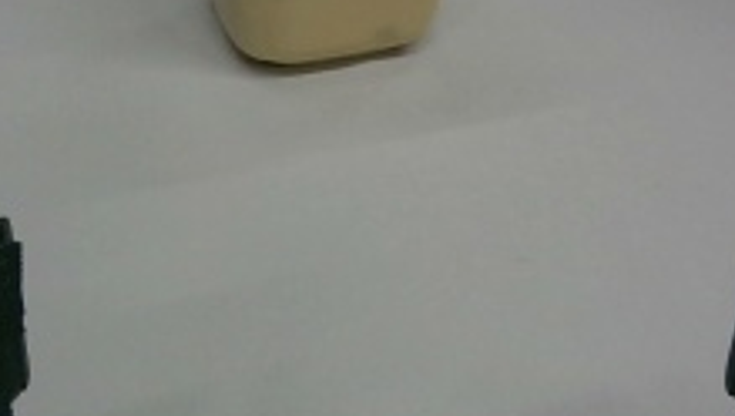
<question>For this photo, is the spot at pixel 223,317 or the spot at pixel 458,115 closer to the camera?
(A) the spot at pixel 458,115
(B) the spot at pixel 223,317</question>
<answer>(B)</answer>
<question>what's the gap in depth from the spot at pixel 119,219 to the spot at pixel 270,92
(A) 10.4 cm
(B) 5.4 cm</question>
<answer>(B)</answer>
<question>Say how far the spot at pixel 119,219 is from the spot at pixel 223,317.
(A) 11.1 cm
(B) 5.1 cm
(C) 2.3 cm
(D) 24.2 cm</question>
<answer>(B)</answer>
